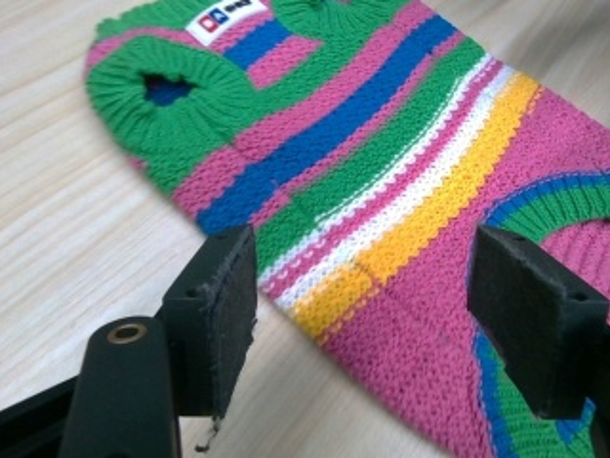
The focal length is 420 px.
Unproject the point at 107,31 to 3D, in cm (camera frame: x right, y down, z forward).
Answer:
(-8.7, -8.7, 18.6)

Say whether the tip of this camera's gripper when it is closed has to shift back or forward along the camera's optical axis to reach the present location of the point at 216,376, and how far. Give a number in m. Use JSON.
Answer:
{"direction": "back", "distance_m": 0.041}

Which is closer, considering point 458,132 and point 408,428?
point 408,428

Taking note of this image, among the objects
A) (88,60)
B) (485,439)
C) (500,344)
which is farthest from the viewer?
(88,60)

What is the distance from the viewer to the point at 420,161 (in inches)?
6.76

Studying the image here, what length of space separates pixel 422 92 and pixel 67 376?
0.581ft

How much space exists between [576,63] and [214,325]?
23.9 cm

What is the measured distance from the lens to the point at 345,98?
18.3 cm

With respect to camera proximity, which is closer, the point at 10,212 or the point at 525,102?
the point at 10,212

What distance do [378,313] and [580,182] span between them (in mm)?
108

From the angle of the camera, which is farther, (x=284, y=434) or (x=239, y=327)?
(x=284, y=434)

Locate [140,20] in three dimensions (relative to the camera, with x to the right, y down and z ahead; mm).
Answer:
(-75, -95, 191)

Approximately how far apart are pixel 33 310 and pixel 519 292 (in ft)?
0.49

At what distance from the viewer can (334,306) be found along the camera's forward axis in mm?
144

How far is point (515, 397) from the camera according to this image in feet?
0.44

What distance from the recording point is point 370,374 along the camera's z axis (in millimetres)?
135

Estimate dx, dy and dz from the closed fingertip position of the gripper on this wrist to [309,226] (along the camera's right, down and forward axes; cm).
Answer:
(-1.4, -0.9, 4.3)

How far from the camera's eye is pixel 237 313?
85 millimetres

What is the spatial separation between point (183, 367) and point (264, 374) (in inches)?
2.90

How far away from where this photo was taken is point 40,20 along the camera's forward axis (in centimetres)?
19.7

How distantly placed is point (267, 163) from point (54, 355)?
9.8cm

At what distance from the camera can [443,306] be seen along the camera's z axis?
14.5cm

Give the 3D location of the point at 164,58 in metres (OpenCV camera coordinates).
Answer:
(-0.059, -0.072, 0.177)

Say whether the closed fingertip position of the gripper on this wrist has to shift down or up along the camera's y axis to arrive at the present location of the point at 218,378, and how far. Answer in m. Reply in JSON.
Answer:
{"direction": "down", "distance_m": 0.018}

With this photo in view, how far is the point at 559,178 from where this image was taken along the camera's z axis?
0.17 metres

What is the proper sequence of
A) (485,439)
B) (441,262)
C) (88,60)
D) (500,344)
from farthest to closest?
(88,60), (441,262), (485,439), (500,344)

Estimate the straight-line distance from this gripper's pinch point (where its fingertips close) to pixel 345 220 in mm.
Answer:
46
